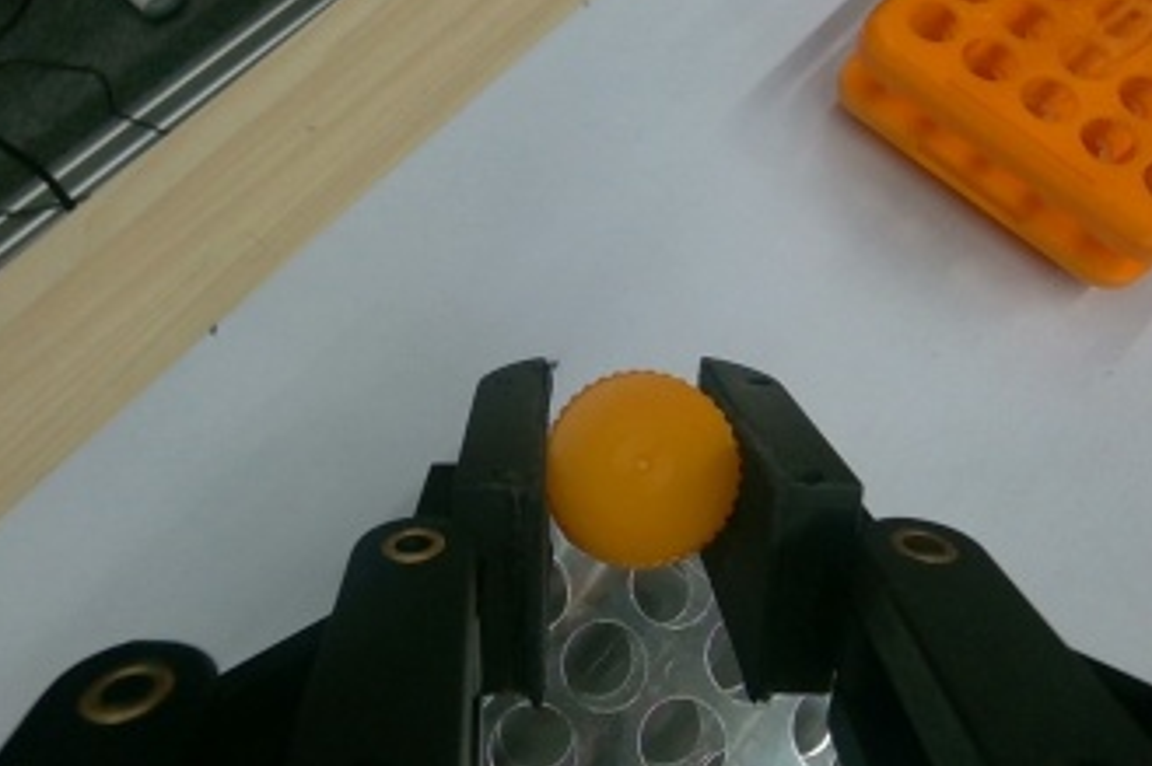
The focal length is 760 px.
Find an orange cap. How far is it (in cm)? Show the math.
Pixel: (642, 449)
Opposite edges: (642, 372), (642, 564)
Span in the image = 564 - 372 = 192 px
Physical span ~ 2.2 cm
Distance from the camera = focal length * physical span / span in the image = 760 * 2.2 / 192 = 8.7 cm
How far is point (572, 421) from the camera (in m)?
0.086
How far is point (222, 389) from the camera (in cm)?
26.6
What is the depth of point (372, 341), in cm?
27.0
